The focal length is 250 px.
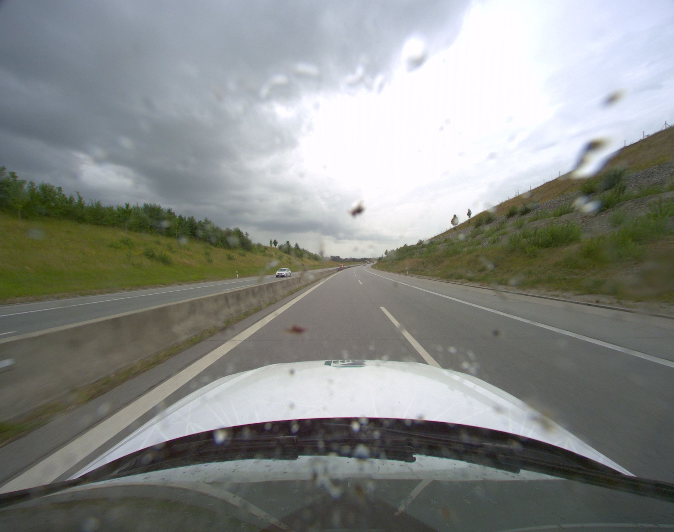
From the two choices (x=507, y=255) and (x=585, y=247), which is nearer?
(x=585, y=247)

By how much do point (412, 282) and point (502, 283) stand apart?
7.06m

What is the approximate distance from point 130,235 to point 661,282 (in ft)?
171

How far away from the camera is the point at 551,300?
10.7m

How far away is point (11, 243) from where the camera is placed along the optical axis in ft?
64.2

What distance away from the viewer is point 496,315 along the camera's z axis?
7536 mm

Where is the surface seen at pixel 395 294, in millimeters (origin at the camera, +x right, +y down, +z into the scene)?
(2909, 1581, 13609)

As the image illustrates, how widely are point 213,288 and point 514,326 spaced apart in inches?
839

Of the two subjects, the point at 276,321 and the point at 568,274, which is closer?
the point at 276,321

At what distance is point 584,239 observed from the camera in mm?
15696

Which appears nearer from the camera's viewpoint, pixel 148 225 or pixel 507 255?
pixel 507 255

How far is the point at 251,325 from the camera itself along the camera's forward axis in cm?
649

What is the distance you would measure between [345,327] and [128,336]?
13.8 feet

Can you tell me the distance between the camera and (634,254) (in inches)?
449

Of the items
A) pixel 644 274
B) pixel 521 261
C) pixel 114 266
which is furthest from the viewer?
pixel 114 266

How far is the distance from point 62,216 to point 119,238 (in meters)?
5.87

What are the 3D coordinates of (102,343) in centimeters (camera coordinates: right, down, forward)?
(-342, 112, 360)

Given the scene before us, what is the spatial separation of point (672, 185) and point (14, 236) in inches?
2027

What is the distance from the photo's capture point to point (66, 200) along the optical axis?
3096cm

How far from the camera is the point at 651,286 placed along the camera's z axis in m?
9.31

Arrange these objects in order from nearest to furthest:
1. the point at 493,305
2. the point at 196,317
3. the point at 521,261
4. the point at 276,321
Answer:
1. the point at 196,317
2. the point at 276,321
3. the point at 493,305
4. the point at 521,261

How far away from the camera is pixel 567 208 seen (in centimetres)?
2783

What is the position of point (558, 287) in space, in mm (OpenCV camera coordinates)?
(10660, 1139, 12384)
